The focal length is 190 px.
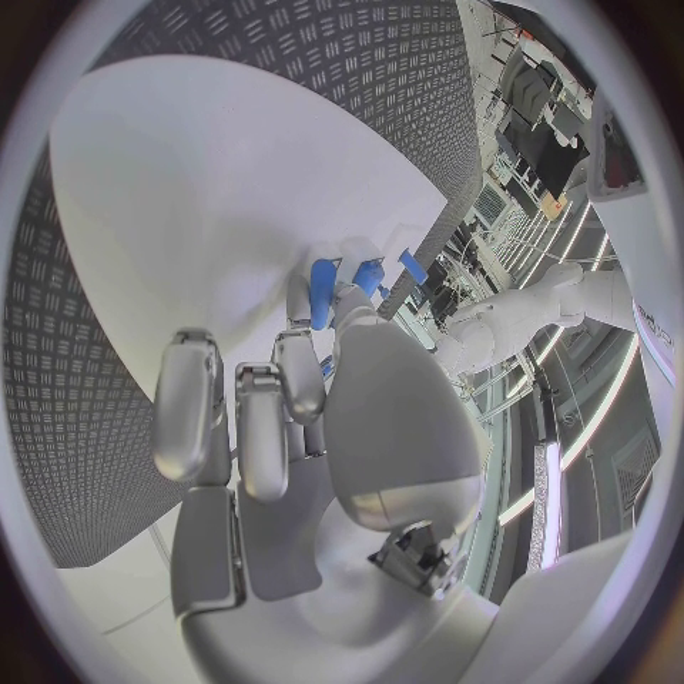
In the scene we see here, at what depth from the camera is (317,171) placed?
78mm

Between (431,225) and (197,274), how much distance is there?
12.66 inches

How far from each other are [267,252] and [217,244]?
2.8 centimetres

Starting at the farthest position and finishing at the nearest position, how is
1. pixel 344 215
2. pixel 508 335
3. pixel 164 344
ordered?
pixel 508 335
pixel 344 215
pixel 164 344

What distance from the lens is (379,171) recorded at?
0.353ft

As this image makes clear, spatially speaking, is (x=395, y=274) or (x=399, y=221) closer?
(x=399, y=221)

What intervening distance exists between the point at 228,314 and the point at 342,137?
0.095m

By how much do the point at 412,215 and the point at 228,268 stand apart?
7.76 inches

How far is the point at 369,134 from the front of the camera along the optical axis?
0.081m

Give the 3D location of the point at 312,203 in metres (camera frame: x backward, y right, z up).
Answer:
(-0.090, -0.012, 0.058)

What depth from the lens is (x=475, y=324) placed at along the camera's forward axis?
320 mm

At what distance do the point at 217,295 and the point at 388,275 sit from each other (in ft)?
0.782

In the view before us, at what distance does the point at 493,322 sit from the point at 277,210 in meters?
0.416

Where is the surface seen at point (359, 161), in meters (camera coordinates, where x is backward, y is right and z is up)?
(-0.091, 0.013, 0.081)

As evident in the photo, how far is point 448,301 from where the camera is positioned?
4.977ft

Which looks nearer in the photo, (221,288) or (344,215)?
(221,288)

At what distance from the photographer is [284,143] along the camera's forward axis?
0.191 ft

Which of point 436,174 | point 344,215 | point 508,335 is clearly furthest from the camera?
point 508,335

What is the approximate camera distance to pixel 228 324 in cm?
10.2

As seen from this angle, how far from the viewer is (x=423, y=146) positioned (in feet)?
0.386

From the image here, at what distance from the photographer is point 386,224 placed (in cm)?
16.3

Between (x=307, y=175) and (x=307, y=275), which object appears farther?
(x=307, y=275)

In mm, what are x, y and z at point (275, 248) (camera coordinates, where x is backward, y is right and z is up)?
(-93, -31, 39)
